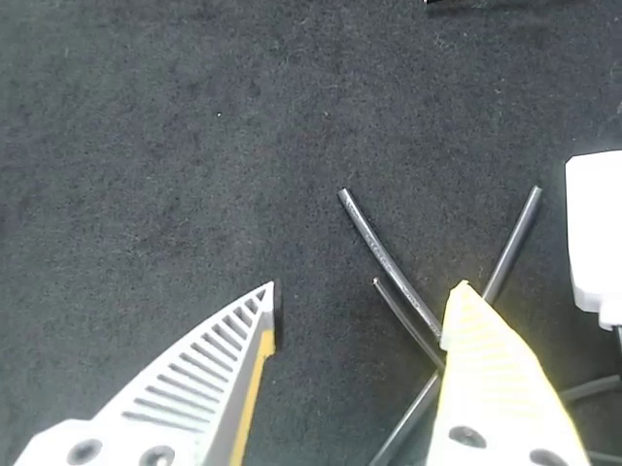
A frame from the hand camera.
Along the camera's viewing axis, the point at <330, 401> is 159 millimeters out.
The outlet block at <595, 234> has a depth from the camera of 139 millimeters.
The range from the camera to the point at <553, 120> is 177 millimeters.
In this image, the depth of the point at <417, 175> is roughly 175 millimeters.
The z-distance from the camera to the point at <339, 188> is 176 millimeters.
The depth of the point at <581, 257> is 139 millimeters.
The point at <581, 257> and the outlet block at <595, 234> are 9 millimeters apart.
